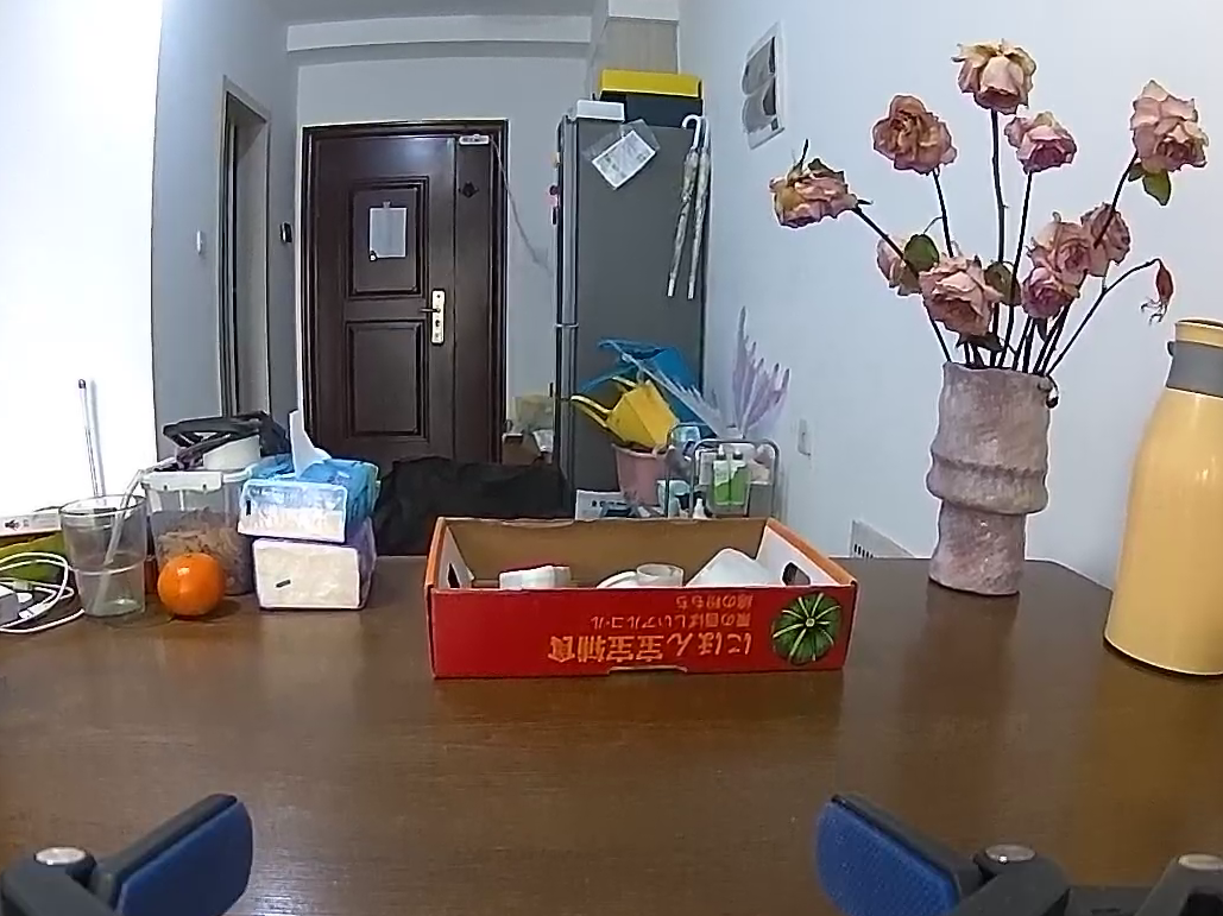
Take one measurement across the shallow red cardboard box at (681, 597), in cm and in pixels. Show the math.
Real size ≈ 32.6 cm
Edges: (427, 599), (856, 596)
Apparent size = √((856 − 427)² + (599 − 596)²) = 429 px
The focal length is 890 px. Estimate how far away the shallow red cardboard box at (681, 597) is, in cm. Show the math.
Depth = focal length × real size ÷ apparent size = 890 × 32.6 ÷ 429 = 67.6 cm
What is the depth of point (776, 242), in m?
2.371
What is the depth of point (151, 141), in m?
2.563
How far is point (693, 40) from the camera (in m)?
3.164
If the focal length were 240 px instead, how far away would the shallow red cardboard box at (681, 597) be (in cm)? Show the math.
Depth = focal length × real size ÷ apparent size = 240 × 32.6 ÷ 429 = 18.2 cm
